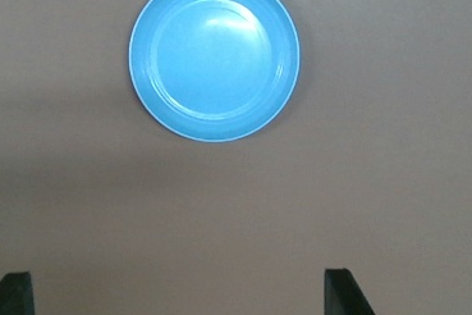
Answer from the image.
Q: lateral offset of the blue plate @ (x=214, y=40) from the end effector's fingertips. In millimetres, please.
right 17 mm

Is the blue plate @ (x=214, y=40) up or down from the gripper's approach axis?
up

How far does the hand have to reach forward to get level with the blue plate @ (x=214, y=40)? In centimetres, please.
43.4 cm

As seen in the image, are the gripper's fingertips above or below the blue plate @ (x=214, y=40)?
below

